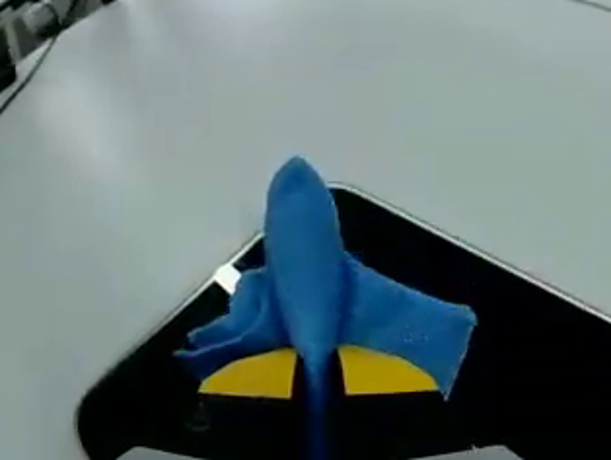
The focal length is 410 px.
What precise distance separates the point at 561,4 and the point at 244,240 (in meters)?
0.325

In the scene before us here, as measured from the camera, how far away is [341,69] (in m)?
0.254

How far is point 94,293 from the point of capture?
17.9 centimetres

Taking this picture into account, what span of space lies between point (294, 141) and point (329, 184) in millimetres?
46

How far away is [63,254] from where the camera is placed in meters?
0.201

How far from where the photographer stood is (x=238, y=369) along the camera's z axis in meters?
0.098

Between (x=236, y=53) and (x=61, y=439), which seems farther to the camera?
(x=236, y=53)

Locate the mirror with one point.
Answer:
[584, 412]

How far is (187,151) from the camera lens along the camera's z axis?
0.764 ft

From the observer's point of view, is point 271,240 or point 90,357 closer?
point 271,240

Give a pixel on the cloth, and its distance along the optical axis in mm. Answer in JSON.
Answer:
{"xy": [322, 275], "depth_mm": 123}

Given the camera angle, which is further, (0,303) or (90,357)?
(0,303)

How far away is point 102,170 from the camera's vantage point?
24.2 cm

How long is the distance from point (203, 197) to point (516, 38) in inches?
9.30

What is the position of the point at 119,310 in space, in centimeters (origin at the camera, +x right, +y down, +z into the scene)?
(-8.3, 3.9, 17.1)

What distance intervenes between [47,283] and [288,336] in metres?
0.151

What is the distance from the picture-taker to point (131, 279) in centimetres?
18.1

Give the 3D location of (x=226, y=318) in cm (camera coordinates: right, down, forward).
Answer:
(-2.6, 3.0, 13.4)

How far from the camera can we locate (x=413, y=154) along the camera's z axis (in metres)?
0.193
